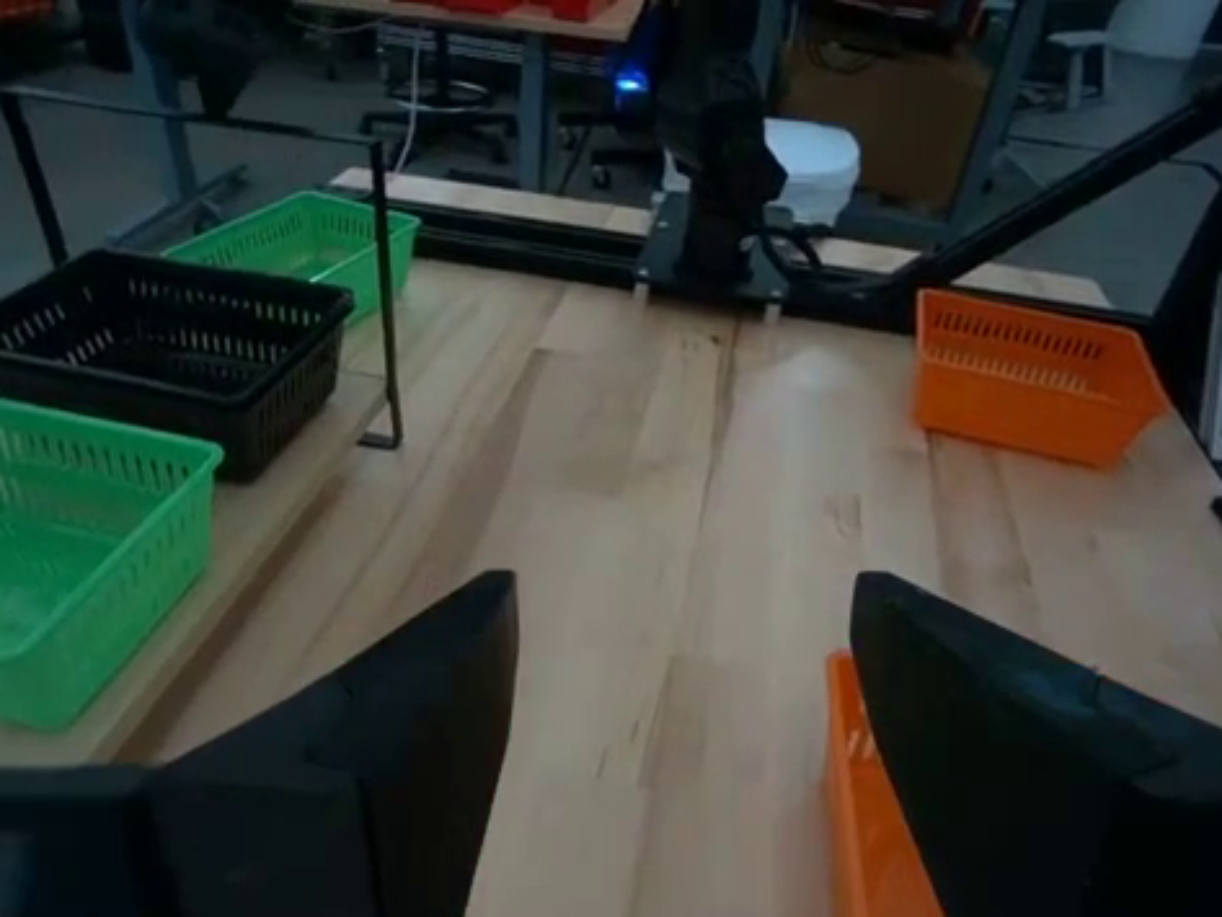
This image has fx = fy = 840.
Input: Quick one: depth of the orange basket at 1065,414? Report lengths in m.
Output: Around 0.531 m.
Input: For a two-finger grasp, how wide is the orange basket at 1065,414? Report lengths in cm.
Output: Around 14.9 cm.
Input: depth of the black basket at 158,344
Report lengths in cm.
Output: Around 47.7 cm.
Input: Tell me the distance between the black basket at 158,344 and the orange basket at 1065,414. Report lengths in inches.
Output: Around 21.8 in.
